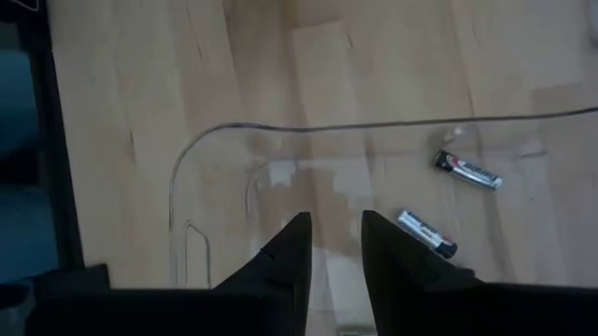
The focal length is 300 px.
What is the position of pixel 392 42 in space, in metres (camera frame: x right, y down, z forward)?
(0.073, -0.102, 0.243)

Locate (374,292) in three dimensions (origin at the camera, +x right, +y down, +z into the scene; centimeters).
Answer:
(2.1, 3.6, 8.8)

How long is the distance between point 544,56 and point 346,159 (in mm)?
178

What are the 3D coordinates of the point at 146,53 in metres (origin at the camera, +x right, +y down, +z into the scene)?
(-0.128, -0.096, 0.248)

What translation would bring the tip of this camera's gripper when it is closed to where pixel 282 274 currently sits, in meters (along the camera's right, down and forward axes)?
(-0.015, 0.003, -0.047)

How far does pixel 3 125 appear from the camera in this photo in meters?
0.249

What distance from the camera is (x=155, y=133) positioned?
24.4 cm

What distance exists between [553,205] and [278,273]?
10.32 inches

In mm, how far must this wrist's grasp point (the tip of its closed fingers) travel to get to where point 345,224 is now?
131

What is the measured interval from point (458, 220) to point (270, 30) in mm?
212

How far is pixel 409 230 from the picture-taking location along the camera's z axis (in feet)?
0.732

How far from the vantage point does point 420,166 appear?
9.32 inches

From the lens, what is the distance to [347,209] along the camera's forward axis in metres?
0.237

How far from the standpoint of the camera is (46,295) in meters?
0.232

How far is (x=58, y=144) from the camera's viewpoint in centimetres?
24.7

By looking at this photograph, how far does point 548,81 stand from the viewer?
0.781 ft

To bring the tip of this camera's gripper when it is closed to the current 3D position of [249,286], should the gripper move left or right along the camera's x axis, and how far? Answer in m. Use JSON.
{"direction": "left", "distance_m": 0.021}

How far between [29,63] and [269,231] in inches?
9.56

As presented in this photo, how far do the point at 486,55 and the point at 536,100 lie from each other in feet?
0.173

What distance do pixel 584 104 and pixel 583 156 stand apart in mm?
41

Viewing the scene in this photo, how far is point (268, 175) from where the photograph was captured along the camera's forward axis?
0.240m

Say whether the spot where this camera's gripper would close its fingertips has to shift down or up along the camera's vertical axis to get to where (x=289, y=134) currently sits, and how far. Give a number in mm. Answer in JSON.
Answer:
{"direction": "up", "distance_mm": 46}
